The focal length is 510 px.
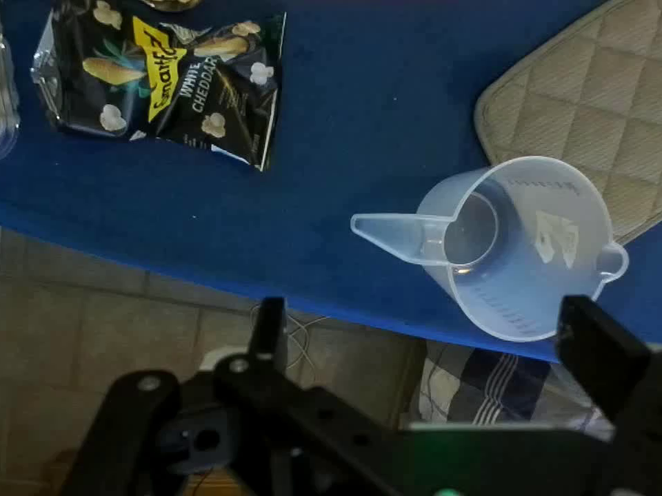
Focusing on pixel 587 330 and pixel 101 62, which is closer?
pixel 587 330

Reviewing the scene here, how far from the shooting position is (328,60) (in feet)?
1.42

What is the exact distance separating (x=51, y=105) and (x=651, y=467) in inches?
16.44

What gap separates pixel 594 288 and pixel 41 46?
45.1cm

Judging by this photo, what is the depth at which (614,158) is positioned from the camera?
0.48 m

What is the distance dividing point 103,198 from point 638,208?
49.7cm

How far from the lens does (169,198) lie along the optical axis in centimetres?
43.2

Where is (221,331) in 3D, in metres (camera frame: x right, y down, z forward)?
(-0.301, 0.229, 1.386)

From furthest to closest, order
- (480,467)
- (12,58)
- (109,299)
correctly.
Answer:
1. (109,299)
2. (12,58)
3. (480,467)

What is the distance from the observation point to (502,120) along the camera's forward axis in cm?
46.2

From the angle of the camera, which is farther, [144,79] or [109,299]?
[109,299]

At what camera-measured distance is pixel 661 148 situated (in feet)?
1.60

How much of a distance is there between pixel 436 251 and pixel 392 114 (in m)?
0.16

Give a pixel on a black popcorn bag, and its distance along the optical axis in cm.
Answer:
[181,89], 38.2 cm

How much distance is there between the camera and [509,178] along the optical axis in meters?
0.41

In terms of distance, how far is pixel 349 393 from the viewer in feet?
4.90

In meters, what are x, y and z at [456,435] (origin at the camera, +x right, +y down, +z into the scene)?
(0.023, 0.035, 0.094)

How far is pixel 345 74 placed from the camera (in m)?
0.44
